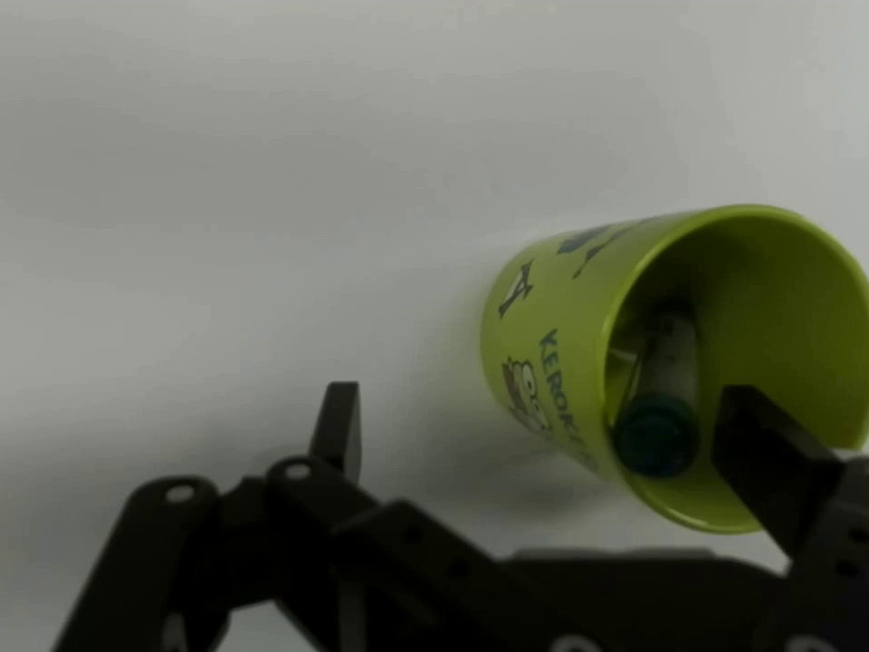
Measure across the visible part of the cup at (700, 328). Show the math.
Actual size ~ 7.5 cm
Edge pixels: (604, 477), (778, 208)
Size in the image = sqrt((778 - 604)**2 + (477 - 208)**2) = 320 px
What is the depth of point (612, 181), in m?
0.252
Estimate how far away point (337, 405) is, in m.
0.142
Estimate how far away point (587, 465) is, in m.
0.175
